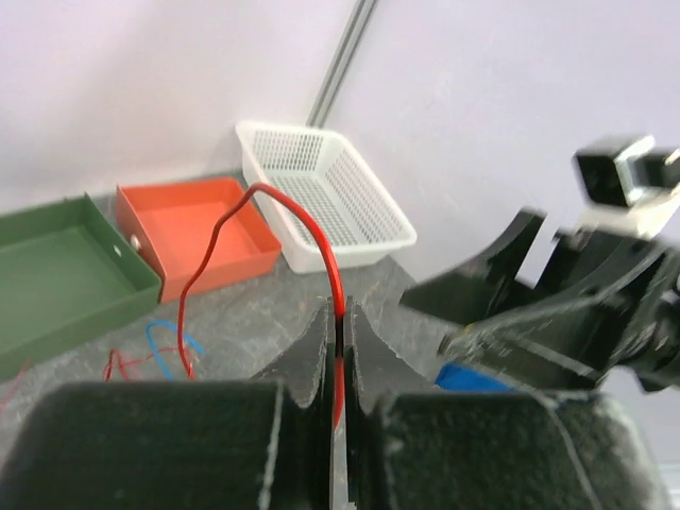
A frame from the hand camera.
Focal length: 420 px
(1) checking depth order, the point at [635, 308] or the point at [357, 104] nearer the camera?
a. the point at [635, 308]
b. the point at [357, 104]
Solution: a.
(2) Work out how far the point at [486, 259] is from the point at [635, 308].
a. 10.8 cm
b. 3.9 cm
c. 2.4 cm
d. 6.5 cm
Solution: a.
(3) I'd like to know how much farther the point at [445, 237] is than the point at [87, 179] from where the camera is.
a. 17.9 cm
b. 37.6 cm
Solution: a.
